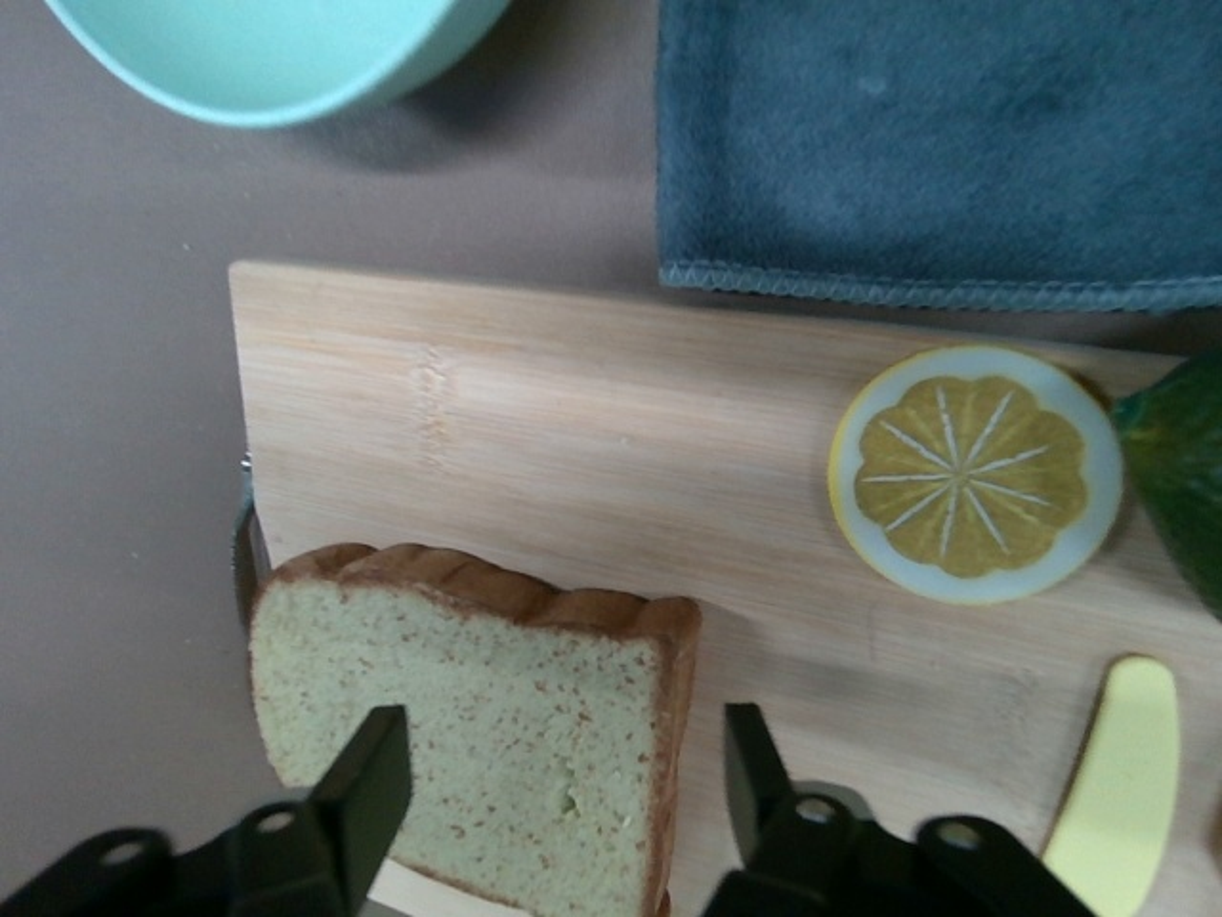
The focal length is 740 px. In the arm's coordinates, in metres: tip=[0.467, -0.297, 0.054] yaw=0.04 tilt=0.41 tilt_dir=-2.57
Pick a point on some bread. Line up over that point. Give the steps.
Bread: pixel (545, 696)
Going straight down, the gripper lands at: (613, 658)
Gap right in the image ≈ -0.021 m
Gap up in the image ≈ -0.017 m
Image right, in the arm's axes = (cos(yaw), sin(yaw)) = (cos(0.04), sin(0.04)) = (0.999, 0.040)
Image up, in the arm's axes = (-sin(yaw), cos(yaw)) = (-0.040, 0.999)
Move = gap right · image right + gap up · image up = -0.021 · (0.999, 0.040) + (-0.017) · (-0.040, 0.999) = (-0.020, -0.018) m
New position = tip + move = (0.467, -0.297) + (-0.020, -0.018) = (0.447, -0.315) m
Length of the move = √((-0.020)² + (-0.018)²) = 0.027 m
Lined up to begin with (within 0.02 m)? 0.027 ≥ 0.02, so no
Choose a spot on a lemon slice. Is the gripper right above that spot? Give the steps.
Lemon slice: pixel (978, 467)
Going straight down, the gripper lands at: (613, 658)
Gap right in the image ≈ 0.079 m
Gap up in the image ≈ 0.056 m
Image right, in the arm's axes = (cos(yaw), sin(yaw)) = (cos(0.04), sin(0.04)) = (0.999, 0.040)
Image up, in the arm's axes = (-sin(yaw), cos(yaw)) = (-0.040, 0.999)
Move = gap right · image right + gap up · image up = 0.079 · (0.999, 0.040) + 0.056 · (-0.040, 0.999) = (0.077, 0.059) m
New position = tip + move = (0.467, -0.297) + (0.077, 0.059) = (0.544, -0.238) m
Length of the move = √(0.077² + 0.059²) = 0.097 m
Lined up (within 0.02 m)? 0.097 ≥ 0.02, so no
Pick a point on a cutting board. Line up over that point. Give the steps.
Cutting board: pixel (575, 438)
Going straight down, the gripper lands at: (613, 658)
Gap right in the image ≈ -0.016 m
Gap up in the image ≈ 0.053 m
Image right, in the arm's axes = (cos(yaw), sin(yaw)) = (cos(0.04), sin(0.04)) = (0.999, 0.040)
Image up, in the arm's axes = (-sin(yaw), cos(yaw)) = (-0.040, 0.999)
Move = gap right · image right + gap up · image up = -0.016 · (0.999, 0.040) + 0.053 · (-0.040, 0.999) = (-0.018, 0.052) m
New position = tip + move = (0.467, -0.297) + (-0.018, 0.052) = (0.449, -0.245) m
Length of the move = √((-0.018)² + 0.052²) = 0.055 m
Lined up to begin with (within 0.02 m)? 0.055 ≥ 0.02, so no
